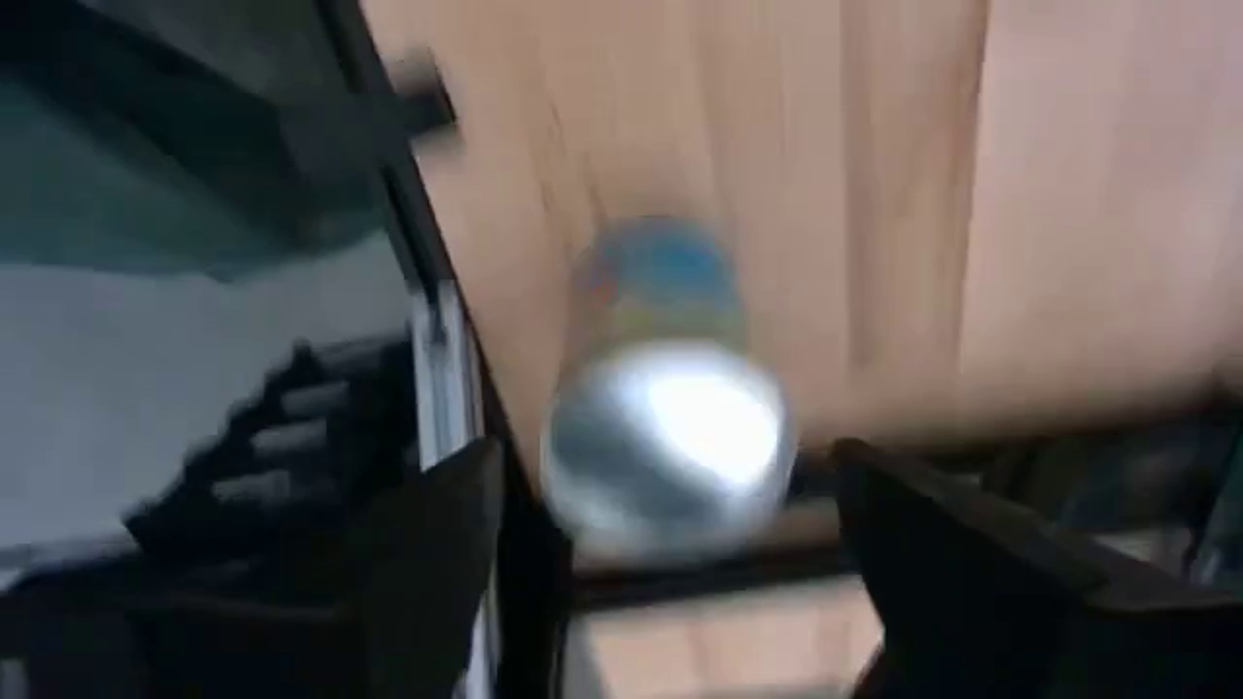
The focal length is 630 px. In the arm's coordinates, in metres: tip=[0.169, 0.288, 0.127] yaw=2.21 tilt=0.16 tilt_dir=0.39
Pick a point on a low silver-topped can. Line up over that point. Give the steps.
Low silver-topped can: pixel (667, 449)
Spot straight below the gripper: (669, 334)
Gap right in the picture: about 0.000 m
Gap up in the picture: about -0.026 m
Picture right, in the arm's axes = (cos(yaw), sin(yaw)) = (cos(2.21), sin(2.21)) = (-0.597, 0.803)
Picture up, in the arm's axes = (-sin(yaw), cos(yaw)) = (-0.803, -0.597)
Move = gap right * picture right + gap up * picture up = 0.000 * (-0.597, 0.803) + (-0.026) * (-0.803, -0.597) = (0.021, 0.016) m
Target = tip + move = (0.169, 0.288) + (0.021, 0.016) = (0.190, 0.304) m
Distance to move = sqrt(0.021^2 + 0.016^2) = 0.026 m
Lined up before moving (within 0.02 m)? 0.026 >= 0.02, so no
